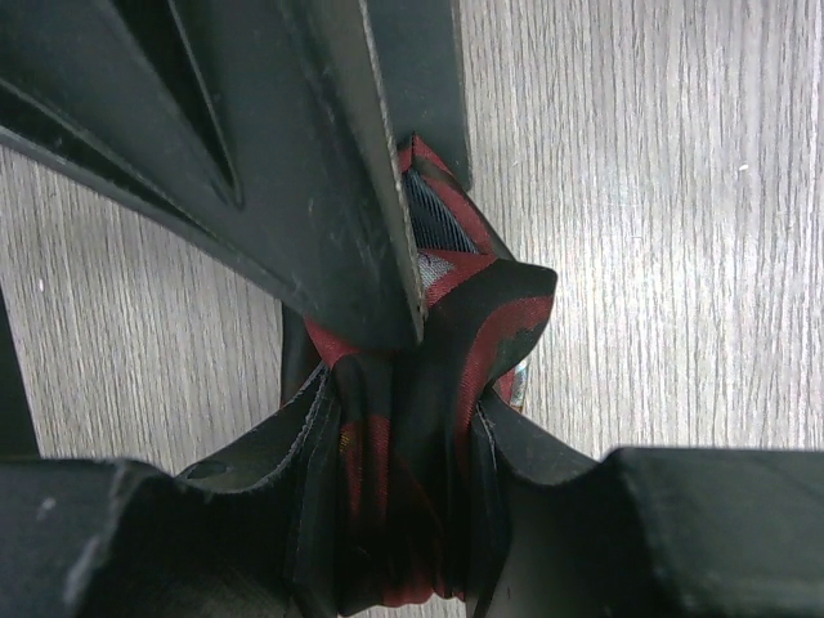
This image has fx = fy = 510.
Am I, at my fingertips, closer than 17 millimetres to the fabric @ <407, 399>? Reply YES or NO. NO
